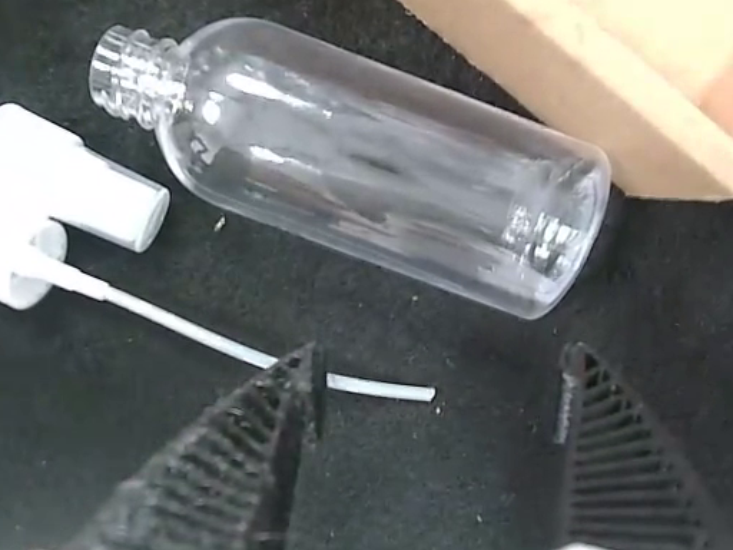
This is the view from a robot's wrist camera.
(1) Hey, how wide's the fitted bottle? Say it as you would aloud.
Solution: forty-one millimetres
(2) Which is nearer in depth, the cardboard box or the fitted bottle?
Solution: the fitted bottle
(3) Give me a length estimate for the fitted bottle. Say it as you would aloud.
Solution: one hundred twelve millimetres
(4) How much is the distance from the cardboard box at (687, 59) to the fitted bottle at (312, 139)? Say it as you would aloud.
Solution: ninety-six millimetres
